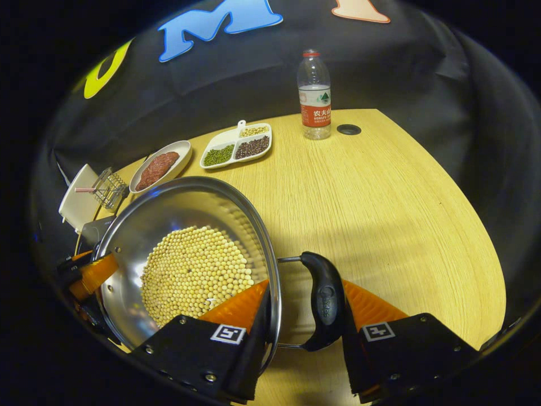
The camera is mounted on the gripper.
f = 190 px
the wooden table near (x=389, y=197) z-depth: 0.216 m
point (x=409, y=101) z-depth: 0.334 m
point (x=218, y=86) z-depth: 0.382 m
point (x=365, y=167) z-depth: 0.266 m
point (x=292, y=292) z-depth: 0.172 m
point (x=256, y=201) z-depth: 0.276 m
